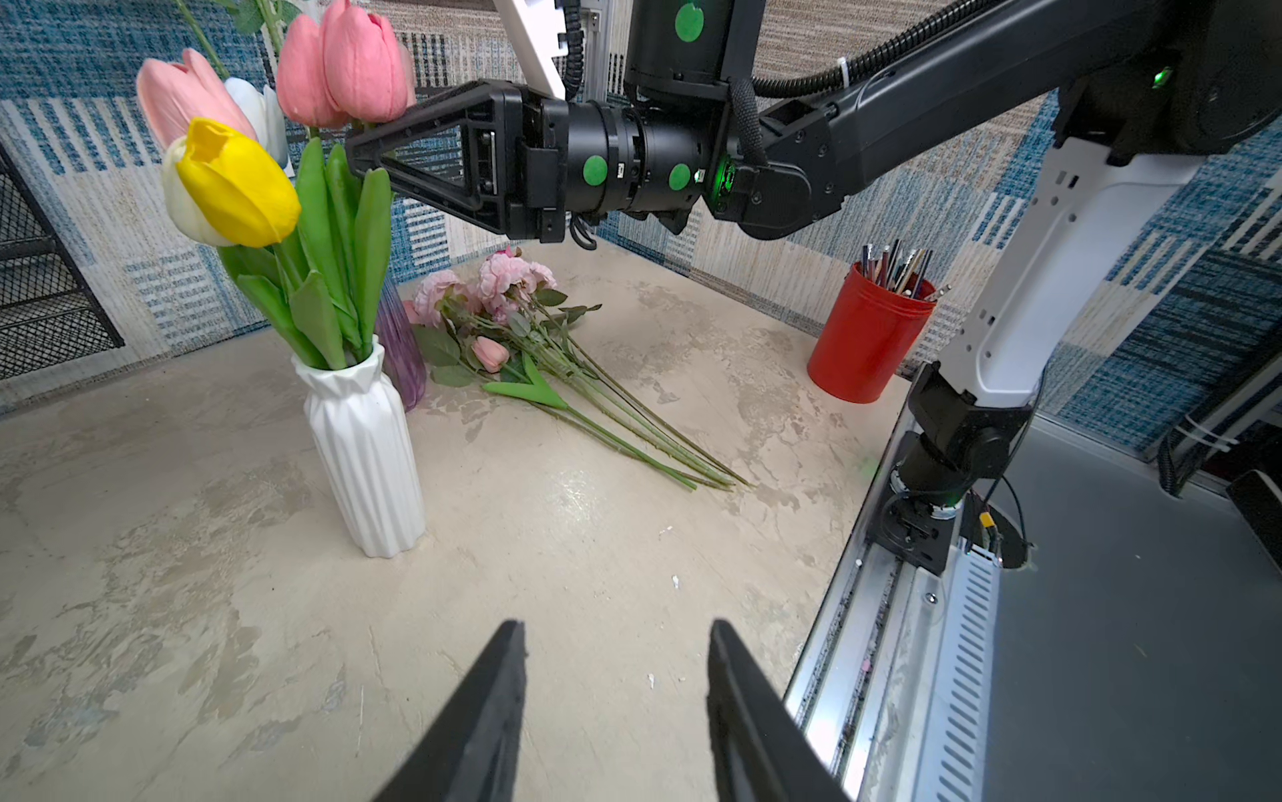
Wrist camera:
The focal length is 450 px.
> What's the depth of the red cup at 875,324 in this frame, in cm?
56.9
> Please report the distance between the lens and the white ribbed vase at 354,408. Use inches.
11.6
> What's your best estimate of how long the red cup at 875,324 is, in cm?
15.0
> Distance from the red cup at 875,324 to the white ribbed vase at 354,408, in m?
0.576
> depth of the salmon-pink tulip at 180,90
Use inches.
7.2
